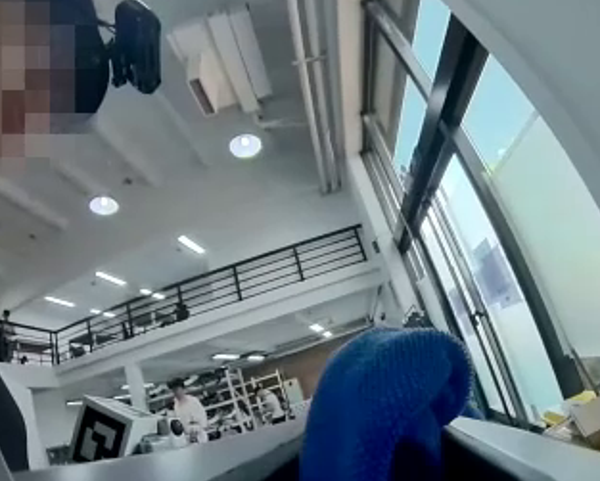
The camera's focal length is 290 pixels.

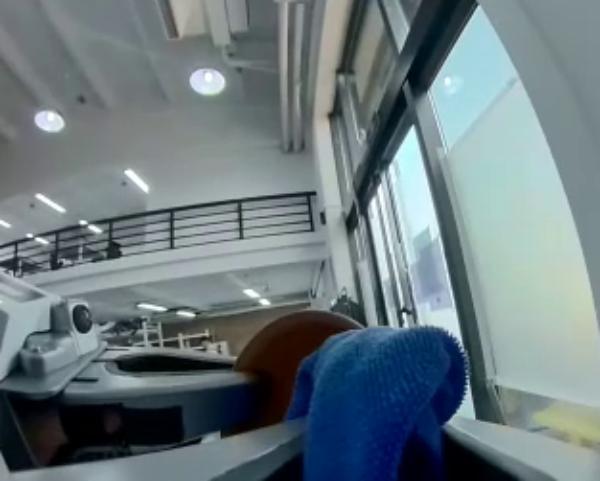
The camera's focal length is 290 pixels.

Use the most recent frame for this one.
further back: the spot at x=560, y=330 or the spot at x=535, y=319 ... the spot at x=535, y=319
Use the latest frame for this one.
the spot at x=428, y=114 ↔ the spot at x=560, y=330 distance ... 137 cm
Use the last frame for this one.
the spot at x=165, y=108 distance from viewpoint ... 556 cm
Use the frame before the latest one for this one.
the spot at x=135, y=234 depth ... 615 cm
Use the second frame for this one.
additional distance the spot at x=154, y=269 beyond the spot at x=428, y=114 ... 339 cm
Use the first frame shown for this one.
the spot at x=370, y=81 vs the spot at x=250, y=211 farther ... the spot at x=250, y=211
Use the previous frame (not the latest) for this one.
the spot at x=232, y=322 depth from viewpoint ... 528 cm
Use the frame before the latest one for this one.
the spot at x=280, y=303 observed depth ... 521 cm
